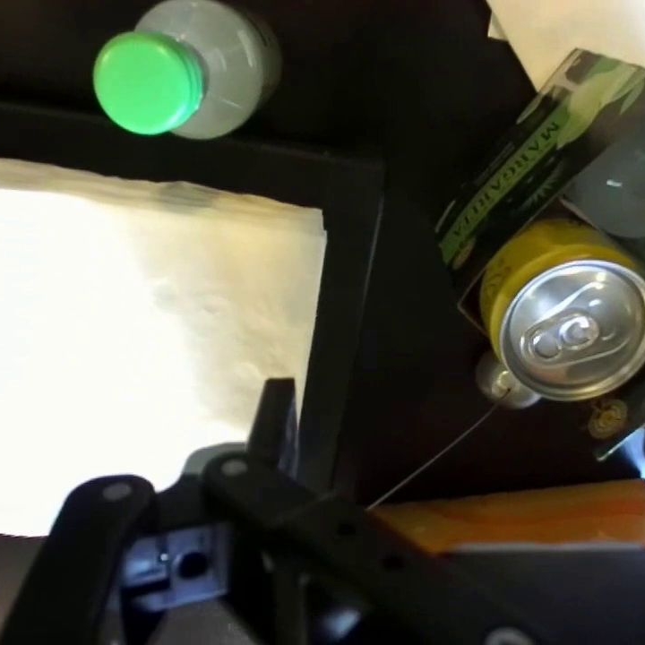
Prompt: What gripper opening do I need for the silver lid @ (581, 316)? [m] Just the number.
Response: 0.055

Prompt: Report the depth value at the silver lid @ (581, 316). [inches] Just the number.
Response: 9.0

